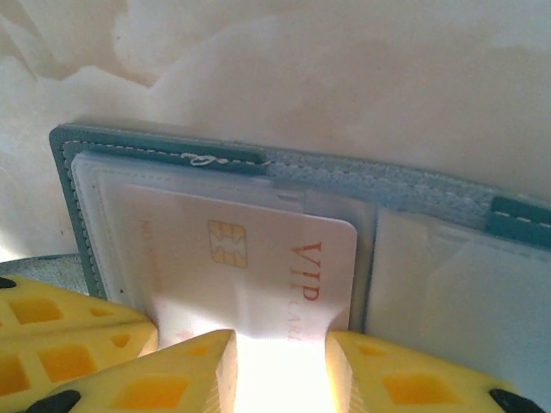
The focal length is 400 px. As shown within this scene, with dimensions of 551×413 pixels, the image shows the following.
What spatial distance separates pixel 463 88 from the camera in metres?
0.063

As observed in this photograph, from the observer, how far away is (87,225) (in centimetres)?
10.4

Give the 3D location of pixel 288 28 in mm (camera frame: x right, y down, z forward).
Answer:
(2, -31, 69)

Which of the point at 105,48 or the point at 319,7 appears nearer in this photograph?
the point at 319,7

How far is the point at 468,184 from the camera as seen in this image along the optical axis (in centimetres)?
6.9

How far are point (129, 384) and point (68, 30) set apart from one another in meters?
0.075

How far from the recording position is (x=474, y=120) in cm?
6.5

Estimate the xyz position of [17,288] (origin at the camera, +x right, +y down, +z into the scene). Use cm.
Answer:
(-6.4, 2.0, 10.0)

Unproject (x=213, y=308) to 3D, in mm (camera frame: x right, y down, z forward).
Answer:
(-15, 25, 99)

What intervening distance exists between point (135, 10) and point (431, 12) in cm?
5.7

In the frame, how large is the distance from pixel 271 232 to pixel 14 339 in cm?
5.8

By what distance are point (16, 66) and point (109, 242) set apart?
1.94 inches

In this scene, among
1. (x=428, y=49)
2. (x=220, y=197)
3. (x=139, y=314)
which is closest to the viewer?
(x=428, y=49)

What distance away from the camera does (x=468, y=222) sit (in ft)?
0.230

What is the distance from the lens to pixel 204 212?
0.287 feet

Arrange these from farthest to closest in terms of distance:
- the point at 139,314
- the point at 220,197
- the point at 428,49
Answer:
the point at 139,314
the point at 220,197
the point at 428,49

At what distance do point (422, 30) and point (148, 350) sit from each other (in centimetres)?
9.5

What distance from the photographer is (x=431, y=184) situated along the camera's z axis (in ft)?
0.233

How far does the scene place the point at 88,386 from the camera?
0.219 ft

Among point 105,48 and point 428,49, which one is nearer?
point 428,49

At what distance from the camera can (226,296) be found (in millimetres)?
95

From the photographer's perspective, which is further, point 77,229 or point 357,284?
point 77,229

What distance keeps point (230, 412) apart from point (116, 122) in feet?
0.231
